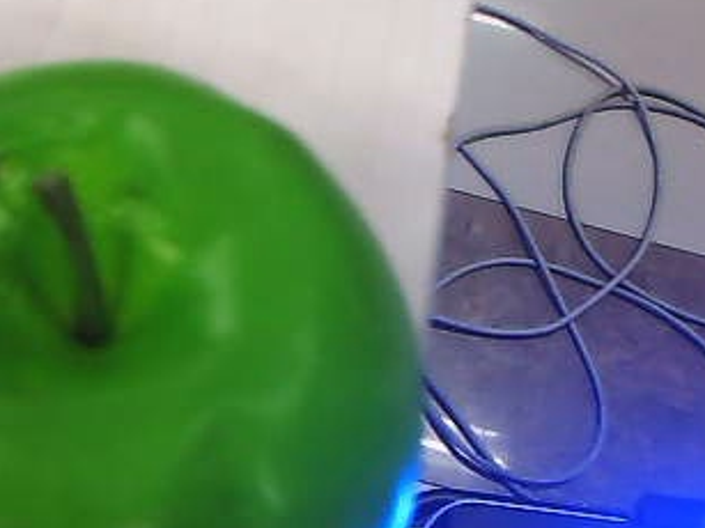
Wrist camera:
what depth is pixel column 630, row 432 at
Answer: 40.8 inches
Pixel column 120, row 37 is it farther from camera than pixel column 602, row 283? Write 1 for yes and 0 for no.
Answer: 0
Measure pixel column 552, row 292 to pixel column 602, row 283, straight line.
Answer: 2.3 inches
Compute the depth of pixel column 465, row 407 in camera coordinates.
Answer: 39.4 inches
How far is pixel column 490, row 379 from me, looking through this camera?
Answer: 40.1 inches
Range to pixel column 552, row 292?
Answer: 42.1 inches
